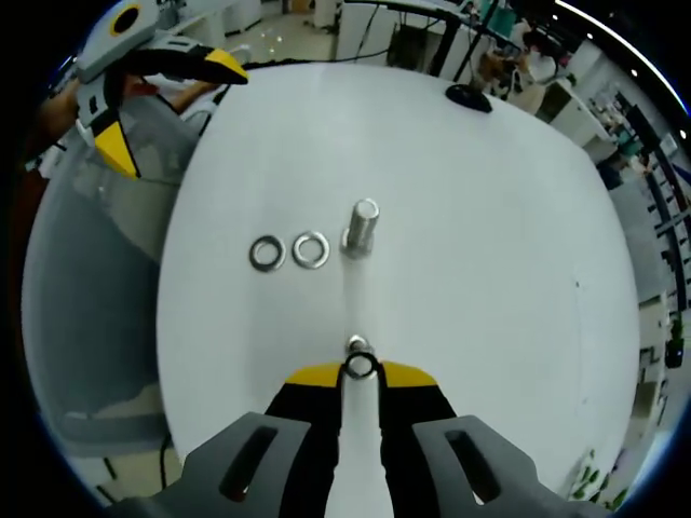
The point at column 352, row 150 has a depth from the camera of 25.4 centimetres.
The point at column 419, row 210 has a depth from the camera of 23.7 centimetres.
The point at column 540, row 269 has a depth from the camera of 23.9 centimetres.
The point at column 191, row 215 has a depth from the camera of 20.7 centimetres.
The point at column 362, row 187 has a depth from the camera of 23.8 centimetres.
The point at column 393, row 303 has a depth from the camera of 20.4 centimetres.
